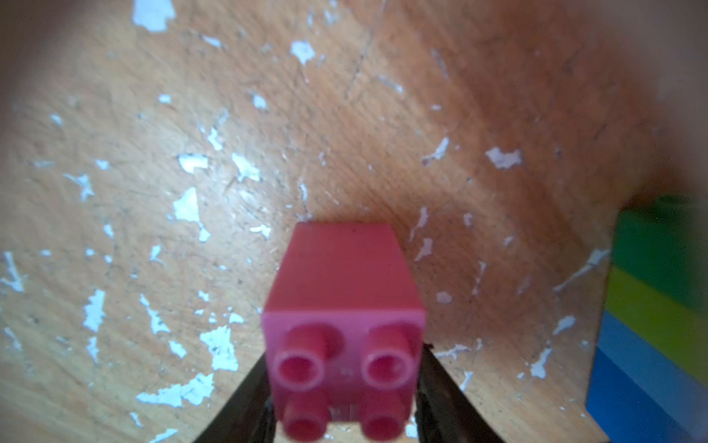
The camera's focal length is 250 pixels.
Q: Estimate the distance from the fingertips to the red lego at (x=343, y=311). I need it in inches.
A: 2.3 in
